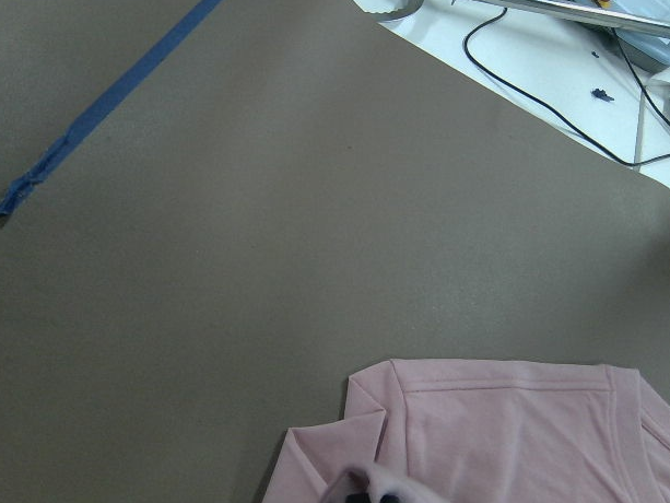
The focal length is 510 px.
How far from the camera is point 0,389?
0.636 feet

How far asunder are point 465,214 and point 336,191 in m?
0.082

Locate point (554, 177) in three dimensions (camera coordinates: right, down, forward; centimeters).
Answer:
(15.1, -5.1, 34.9)

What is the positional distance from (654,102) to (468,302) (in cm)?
52.2

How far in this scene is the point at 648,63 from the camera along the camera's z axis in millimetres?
641

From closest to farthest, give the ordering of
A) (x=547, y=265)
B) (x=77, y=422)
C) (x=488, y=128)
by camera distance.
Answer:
(x=77, y=422) < (x=547, y=265) < (x=488, y=128)

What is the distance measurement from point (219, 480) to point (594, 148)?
52.1 cm

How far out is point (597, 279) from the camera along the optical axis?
1.045ft

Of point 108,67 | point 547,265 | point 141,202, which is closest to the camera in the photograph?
point 141,202

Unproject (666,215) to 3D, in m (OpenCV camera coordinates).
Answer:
(0.241, -0.026, 0.368)

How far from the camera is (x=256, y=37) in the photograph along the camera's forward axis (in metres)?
0.320

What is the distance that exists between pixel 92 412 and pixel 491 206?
9.62 inches

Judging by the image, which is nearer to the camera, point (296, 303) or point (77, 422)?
point (77, 422)

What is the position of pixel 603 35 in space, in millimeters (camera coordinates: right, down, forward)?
(348, -280, 656)

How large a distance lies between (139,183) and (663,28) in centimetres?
65.6

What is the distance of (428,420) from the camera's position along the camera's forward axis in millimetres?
241

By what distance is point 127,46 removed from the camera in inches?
11.24

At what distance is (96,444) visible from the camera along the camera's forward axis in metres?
0.196

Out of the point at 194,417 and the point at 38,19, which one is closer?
the point at 194,417

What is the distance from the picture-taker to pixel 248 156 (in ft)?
0.910

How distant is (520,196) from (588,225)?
0.052 meters

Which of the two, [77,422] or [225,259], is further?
[225,259]

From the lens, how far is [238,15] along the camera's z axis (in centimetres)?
32.3
